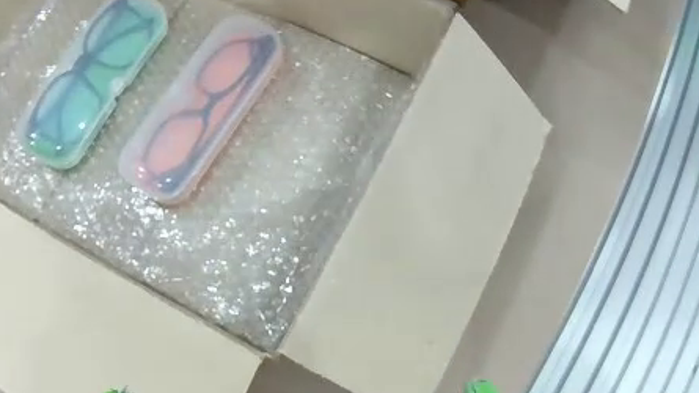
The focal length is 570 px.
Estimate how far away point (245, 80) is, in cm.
43.8
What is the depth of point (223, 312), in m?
0.414
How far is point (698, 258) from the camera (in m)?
0.563
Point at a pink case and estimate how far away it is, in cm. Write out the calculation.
Location: (206, 107)
Edge pixels: (143, 191), (262, 20)
Apparent size = √((262 - 143)² + (191 - 20)²) = 208 px
Physical size ≈ 16.8 cm
Depth = focal length · physical size / apparent size = 570 · 16.8 / 208 = 46.0 cm
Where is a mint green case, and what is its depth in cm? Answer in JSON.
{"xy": [96, 77], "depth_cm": 41.9}
